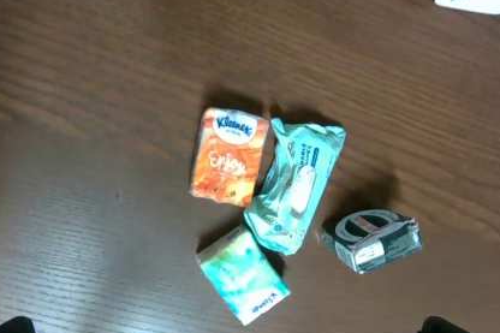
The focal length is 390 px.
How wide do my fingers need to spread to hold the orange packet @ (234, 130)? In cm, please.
roughly 5 cm

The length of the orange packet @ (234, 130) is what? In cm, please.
Somewhere around 8 cm.

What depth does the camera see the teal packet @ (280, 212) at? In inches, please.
13 in, roughly.

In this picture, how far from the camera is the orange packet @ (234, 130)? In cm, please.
Roughly 31 cm from the viewpoint.

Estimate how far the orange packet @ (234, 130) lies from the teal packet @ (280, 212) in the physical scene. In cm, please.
Looks like 8 cm.

